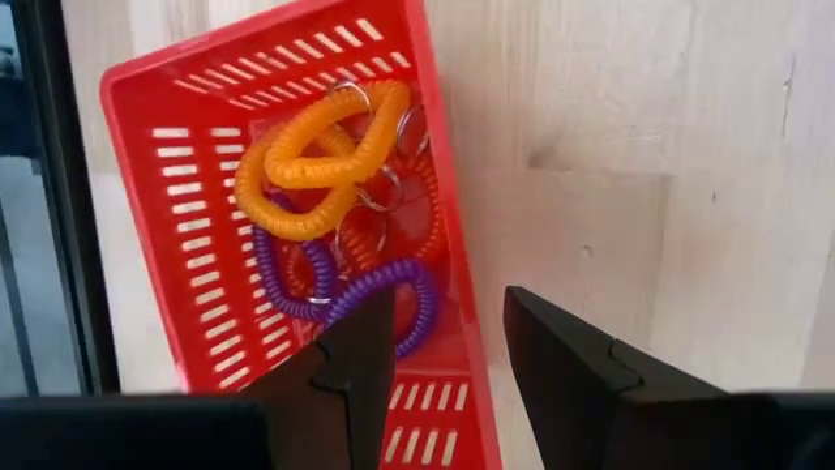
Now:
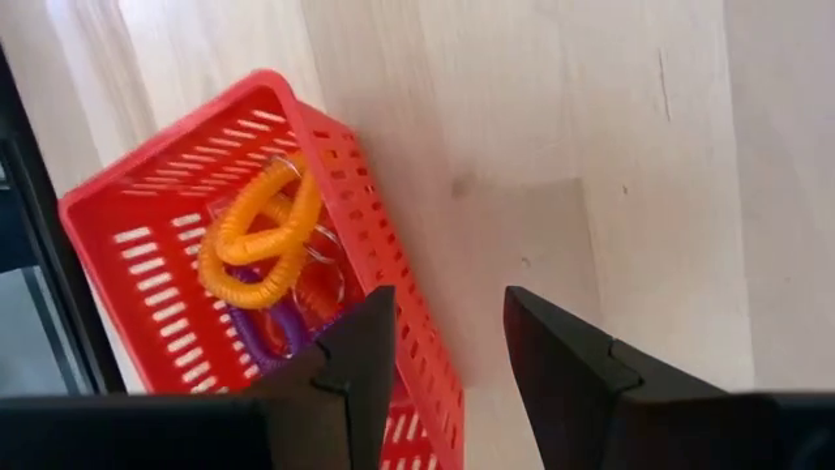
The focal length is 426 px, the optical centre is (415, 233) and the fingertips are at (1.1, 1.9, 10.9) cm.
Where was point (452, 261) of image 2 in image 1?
[508, 234]
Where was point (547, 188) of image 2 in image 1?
[631, 179]
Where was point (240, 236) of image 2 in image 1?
[298, 158]
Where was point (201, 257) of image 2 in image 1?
[240, 175]
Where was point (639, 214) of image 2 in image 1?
[722, 225]
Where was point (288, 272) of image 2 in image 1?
[337, 209]
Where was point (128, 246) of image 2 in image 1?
[165, 144]
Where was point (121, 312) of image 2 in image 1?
[147, 215]
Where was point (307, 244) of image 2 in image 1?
[360, 185]
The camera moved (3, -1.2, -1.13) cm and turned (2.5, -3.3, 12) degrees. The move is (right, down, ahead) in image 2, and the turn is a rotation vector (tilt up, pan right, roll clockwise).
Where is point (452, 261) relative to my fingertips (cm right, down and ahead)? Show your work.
Match in image 1: (508, 234)
Lens distortion: small
Without the rotation = (508, 234) rotated by (-2.5, 3.3, -12) degrees = (534, 230)
Disparity in x = 534 − 452 = 82 px
Pixels from centre = 534 − 415 = 119 px
Depth = (focal length × move right − pixels from centre × move ahead) / disparity = (426 × 3 − 119 × (-1.13)) / 82 = (1278 − (-134.47)) / 82 = 1412.47 / 82 = 17.2 cm
Right of the camera = (x − centre x) × depth / focal length = (452 − 415) × 17.2 / 426 = 1.5 cm
Down from the camera = (y − centre y) × depth / focal length = (261 − 233) × 17.2 / 426 = 1.1 cm
Offset = (right, down, depth) − fingertips = (1.5, 1.1, 17.2) − (1.1, 1.9, 10.9) = (0.4, -0.8, 6.3) cm
Between the fingers? no
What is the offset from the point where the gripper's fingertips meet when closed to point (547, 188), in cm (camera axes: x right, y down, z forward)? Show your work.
Match in image 1: (631, 179)
Lens distortion: small
Without the rotation = (631, 179) rotated by (-2.5, 3.3, -12) degrees = (646, 149)
Disparity in x = 646 − 547 = 99 px
Pixels from centre = 646 − 415 = 231 px
Depth = (focal length × move right − pixels from centre × move ahead) / disparity = (426 × 3 − 231 × (-1.13)) / 99 = (1278 − (-261.03)) / 99 = 1539.03 / 99 = 15.5 cm
Right of the camera = (x − centre x) × depth / focal length = (547 − 415) × 15.5 / 426 = 4.8 cm
Down from the camera = (y − centre y) × depth / focal length = (188 − 233) × 15.5 / 426 = -1.6 cm
Offset = (right, down, depth) − fingertips = (4.8, -1.6, 15.5) − (1.1, 1.9, 10.9) = (3.7, -3.5, 4.6) cm
Between the fingers? no
